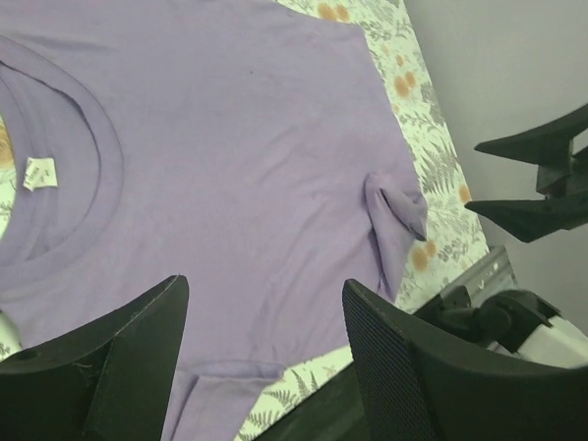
Q: To get the small white tag over to the t-shirt at (221, 137), would it have to go right or left in the image?
A: Right.
Q: If the gripper moves 16 centimetres straight forward, do its fingertips overshoot the position level with the t-shirt at (221, 137)?
A: Nope.
